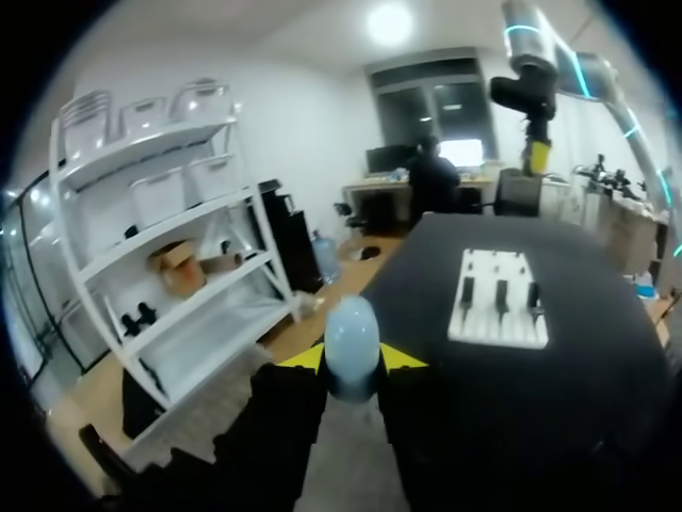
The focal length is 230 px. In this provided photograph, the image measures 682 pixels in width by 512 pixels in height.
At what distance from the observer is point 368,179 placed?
273.4cm

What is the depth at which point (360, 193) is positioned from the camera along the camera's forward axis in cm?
284.8

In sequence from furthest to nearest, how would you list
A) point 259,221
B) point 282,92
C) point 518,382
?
1. point 282,92
2. point 259,221
3. point 518,382

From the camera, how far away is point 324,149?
228.8 centimetres

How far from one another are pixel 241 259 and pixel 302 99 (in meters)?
1.86

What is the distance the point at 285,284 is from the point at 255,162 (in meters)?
1.06

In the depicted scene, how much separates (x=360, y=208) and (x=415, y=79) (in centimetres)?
203.0

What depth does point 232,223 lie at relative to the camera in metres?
1.54

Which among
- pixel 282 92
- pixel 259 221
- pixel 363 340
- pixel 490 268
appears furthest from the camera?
pixel 282 92

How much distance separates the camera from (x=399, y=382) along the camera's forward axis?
0.07 meters

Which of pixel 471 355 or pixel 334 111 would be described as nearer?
pixel 471 355

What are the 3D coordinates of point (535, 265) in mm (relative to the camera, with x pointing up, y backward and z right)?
(-9, -380, 416)

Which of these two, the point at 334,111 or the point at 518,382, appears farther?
the point at 334,111

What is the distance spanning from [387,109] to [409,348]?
329.2 cm

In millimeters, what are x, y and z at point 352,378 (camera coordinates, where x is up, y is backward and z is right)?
(-51, -88, 0)

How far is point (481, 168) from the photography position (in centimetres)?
195.5

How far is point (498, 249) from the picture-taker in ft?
1.59

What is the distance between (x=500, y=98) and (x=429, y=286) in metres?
0.36

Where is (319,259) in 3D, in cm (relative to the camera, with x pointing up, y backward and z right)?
(1.1, -195.6, -28.1)

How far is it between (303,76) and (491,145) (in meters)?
2.38

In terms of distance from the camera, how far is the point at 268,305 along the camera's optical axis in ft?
5.14

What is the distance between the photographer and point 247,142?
1.54 metres
